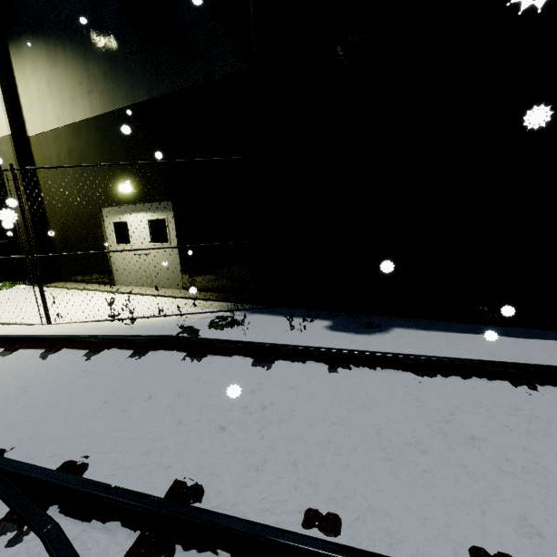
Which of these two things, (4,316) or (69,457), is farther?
(4,316)

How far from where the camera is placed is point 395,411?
8.44 ft

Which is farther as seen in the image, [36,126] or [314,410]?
[36,126]

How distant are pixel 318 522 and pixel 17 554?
1.67 metres

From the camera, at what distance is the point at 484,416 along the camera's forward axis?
95.8 inches

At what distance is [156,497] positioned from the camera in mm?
1684

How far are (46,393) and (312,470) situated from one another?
117 inches

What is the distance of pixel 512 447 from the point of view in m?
2.13

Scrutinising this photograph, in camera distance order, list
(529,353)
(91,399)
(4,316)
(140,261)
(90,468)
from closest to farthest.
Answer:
(90,468) → (91,399) → (529,353) → (4,316) → (140,261)

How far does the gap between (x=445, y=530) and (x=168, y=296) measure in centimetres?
743

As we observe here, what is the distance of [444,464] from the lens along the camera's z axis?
200 centimetres

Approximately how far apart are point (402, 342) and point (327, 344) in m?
0.97

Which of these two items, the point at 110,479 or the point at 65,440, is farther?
the point at 65,440

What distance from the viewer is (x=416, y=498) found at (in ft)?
5.82

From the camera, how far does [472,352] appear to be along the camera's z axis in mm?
3502

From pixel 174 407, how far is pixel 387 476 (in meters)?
1.92

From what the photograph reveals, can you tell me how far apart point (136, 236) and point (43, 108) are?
16.9 ft

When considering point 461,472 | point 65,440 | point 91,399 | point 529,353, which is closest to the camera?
point 461,472

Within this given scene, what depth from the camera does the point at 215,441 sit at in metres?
2.33

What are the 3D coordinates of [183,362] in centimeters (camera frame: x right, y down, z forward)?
(-118, 105, 361)

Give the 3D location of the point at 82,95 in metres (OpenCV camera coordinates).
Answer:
(-5.62, -5.22, 8.29)

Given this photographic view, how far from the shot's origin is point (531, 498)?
176cm

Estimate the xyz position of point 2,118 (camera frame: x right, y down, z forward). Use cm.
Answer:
(-886, -512, 929)
